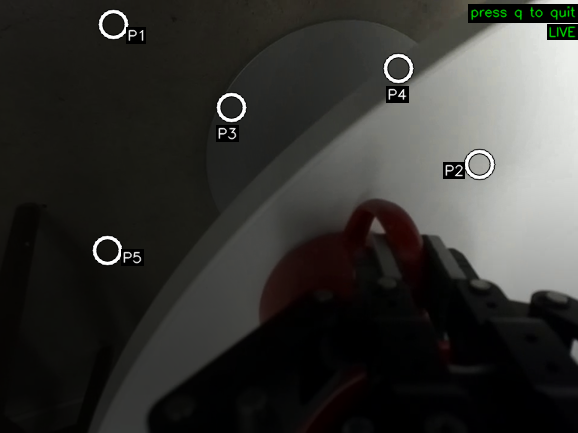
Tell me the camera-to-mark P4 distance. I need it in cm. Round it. 19cm
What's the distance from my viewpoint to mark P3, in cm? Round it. 90cm
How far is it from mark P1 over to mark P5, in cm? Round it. 48cm
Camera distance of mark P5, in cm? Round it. 103cm
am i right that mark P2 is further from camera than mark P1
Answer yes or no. no
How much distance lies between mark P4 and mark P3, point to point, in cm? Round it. 75cm
